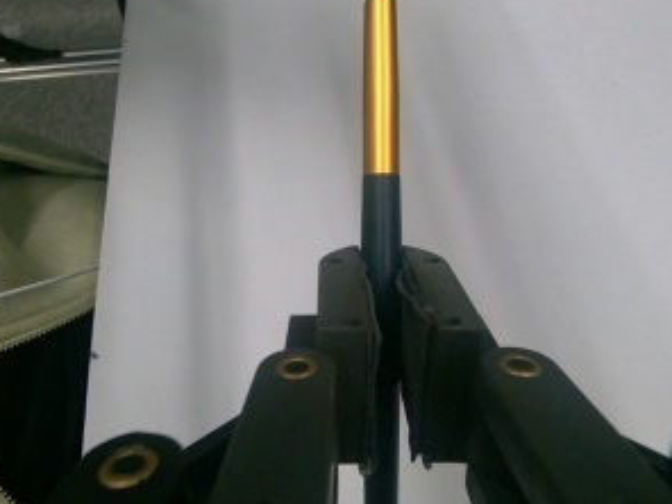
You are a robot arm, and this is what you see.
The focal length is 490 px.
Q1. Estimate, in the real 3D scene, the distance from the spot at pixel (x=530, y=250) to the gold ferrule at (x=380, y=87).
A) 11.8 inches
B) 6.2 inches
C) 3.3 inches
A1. B) 6.2 inches

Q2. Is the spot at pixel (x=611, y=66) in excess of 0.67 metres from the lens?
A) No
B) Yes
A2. A) No

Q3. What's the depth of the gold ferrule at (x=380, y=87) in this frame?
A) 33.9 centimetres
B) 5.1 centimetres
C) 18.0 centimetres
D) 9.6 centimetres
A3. D) 9.6 centimetres

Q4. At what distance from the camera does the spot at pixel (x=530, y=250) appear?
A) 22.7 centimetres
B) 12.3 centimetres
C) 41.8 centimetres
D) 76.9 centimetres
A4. A) 22.7 centimetres

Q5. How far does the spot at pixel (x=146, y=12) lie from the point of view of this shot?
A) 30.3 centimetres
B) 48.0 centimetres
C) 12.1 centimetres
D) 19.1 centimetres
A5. A) 30.3 centimetres

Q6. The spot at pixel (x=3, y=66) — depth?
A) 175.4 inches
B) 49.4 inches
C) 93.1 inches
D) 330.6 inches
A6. B) 49.4 inches

